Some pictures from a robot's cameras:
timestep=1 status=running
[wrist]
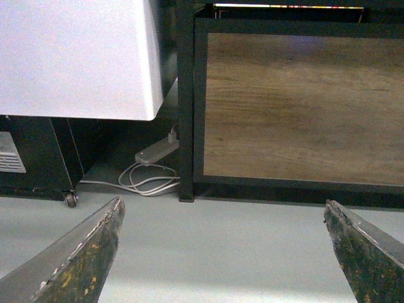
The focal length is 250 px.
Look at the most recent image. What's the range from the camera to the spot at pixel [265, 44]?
57.3 centimetres

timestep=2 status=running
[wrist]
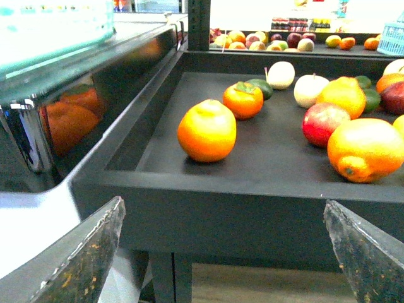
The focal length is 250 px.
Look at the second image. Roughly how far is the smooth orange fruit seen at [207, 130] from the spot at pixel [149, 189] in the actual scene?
14.9 centimetres

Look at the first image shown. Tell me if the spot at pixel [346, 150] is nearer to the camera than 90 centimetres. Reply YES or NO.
YES

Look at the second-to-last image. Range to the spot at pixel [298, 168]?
73.4 centimetres

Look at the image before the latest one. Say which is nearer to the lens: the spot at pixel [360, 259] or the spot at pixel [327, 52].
the spot at pixel [360, 259]

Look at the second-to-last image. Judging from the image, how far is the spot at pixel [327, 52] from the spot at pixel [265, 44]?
14.3 centimetres

